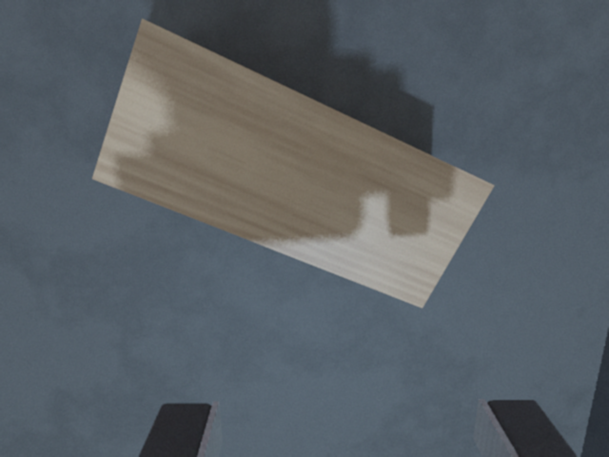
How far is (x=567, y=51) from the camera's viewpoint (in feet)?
0.690

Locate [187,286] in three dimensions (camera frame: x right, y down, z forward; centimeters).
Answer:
(-6.4, 3.2, 23.6)

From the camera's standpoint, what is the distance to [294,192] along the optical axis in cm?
15.5

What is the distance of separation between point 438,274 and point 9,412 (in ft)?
0.847

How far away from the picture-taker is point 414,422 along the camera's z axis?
0.910 feet

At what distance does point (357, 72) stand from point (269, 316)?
138 mm

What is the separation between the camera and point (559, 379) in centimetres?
27.5

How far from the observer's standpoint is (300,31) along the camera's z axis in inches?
7.83

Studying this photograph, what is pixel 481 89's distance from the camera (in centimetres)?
21.3

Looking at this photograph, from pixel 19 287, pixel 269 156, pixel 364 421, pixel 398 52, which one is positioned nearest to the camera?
pixel 269 156

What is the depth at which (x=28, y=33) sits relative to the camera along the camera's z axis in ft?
0.628

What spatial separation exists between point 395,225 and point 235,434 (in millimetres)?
187

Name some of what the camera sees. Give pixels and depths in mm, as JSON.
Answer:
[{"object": "block", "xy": [283, 169], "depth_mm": 152}]

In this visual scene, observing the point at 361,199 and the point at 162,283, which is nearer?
the point at 361,199

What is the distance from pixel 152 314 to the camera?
240 millimetres

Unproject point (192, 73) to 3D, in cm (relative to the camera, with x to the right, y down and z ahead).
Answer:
(-3.6, -5.0, 14.0)

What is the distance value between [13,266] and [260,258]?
128 mm

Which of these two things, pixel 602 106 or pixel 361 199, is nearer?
pixel 361 199
